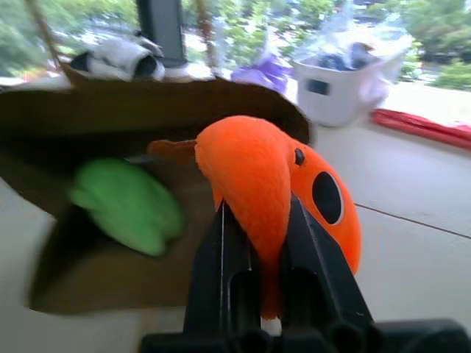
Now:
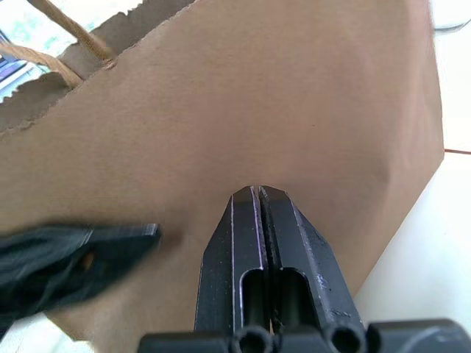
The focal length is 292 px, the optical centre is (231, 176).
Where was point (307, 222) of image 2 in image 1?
on the gripper
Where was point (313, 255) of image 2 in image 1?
on the gripper
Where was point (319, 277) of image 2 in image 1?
on the gripper
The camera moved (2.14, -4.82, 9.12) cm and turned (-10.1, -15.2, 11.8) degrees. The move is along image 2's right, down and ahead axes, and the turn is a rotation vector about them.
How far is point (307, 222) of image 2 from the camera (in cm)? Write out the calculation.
Match in image 1: it moves with the camera, so can't triangulate
Estimated depth ≈ 7.3 cm
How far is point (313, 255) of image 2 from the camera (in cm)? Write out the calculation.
Match in image 1: it moves with the camera, so can't triangulate
Estimated depth ≈ 6.4 cm
